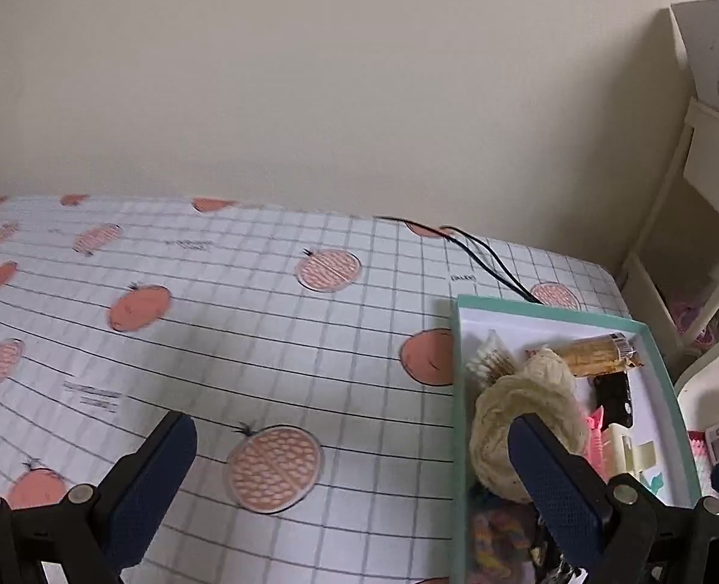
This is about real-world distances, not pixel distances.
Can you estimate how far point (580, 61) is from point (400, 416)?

44.7 centimeters

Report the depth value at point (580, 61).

32.4 centimeters

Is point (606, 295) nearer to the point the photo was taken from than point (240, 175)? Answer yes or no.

yes

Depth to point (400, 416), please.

26.1 centimeters

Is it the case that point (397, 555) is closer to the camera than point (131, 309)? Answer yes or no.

yes

